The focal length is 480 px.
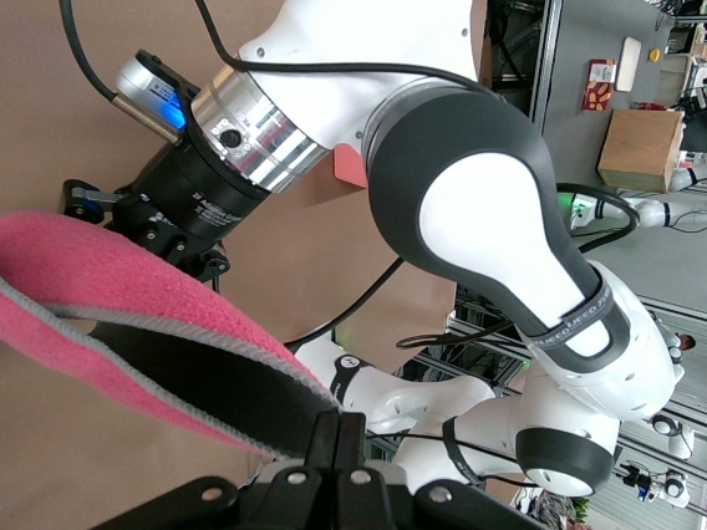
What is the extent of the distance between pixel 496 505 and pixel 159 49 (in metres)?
0.697

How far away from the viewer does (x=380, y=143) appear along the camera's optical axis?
28.9cm

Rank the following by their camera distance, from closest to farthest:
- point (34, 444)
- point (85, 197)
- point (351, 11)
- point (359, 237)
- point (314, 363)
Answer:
point (351, 11) → point (85, 197) → point (34, 444) → point (314, 363) → point (359, 237)

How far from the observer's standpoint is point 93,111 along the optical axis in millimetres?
599

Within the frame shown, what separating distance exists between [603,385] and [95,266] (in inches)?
14.65

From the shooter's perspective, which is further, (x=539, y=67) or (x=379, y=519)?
(x=539, y=67)

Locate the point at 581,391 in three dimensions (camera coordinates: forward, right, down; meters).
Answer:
(0.401, 0.193, 0.107)

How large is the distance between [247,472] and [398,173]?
888 millimetres

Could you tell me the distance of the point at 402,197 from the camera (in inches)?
11.43

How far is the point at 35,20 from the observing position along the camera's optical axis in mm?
530

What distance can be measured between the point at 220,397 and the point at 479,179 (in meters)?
0.188

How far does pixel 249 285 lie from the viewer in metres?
0.876

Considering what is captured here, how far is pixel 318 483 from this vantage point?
4.63 inches

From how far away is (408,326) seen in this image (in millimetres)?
1401

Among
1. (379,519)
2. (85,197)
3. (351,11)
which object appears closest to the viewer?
(379,519)

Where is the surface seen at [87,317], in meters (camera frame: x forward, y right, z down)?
(0.165, -0.089, 0.018)

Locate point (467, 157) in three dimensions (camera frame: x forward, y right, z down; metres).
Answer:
(0.274, 0.065, -0.062)

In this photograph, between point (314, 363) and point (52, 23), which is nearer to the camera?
point (52, 23)

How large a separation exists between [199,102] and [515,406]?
0.518 metres

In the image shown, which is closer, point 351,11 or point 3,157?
point 351,11

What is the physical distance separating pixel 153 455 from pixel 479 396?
0.568 m

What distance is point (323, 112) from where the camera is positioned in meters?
0.322

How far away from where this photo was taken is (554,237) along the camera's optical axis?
0.317 metres
